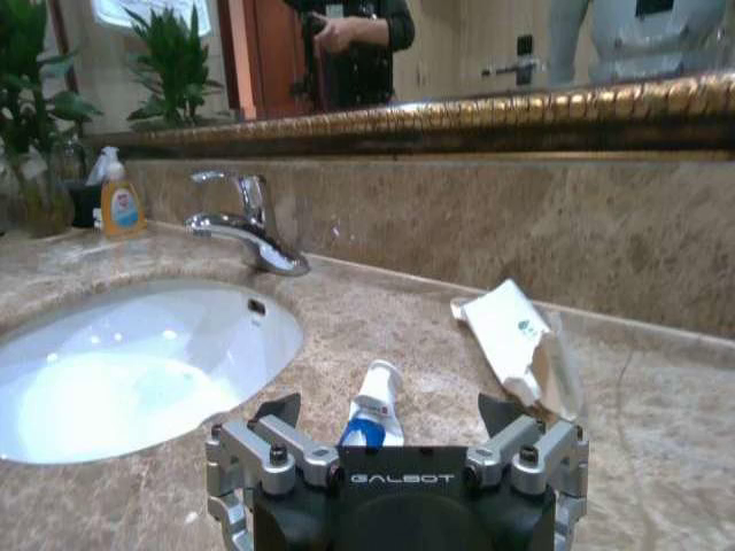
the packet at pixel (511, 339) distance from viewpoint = 313 mm
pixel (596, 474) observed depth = 233 mm
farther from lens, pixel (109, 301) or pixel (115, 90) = pixel (115, 90)
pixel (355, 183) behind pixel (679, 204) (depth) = 236 mm
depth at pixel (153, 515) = 232 mm
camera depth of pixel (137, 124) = 1102 mm
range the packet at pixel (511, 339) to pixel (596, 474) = 100 mm
